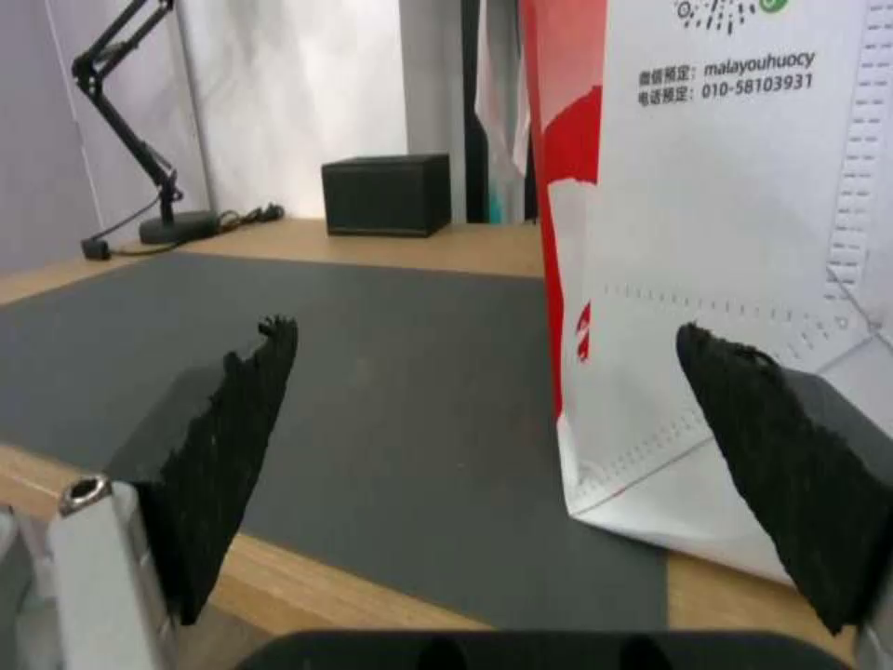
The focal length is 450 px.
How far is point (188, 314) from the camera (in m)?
0.53
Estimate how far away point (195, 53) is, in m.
1.01
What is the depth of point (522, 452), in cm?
29.4
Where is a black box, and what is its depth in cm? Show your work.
Position in the image: (386, 194)
Opposite edges: (324, 199), (450, 194)
Span in pixels = √((450 − 324)² + (199 − 194)²) = 126 px
Physical span ≈ 22.9 cm
Distance = focal length × physical span / span in pixels = 450 × 22.9 / 126 = 81.8 cm
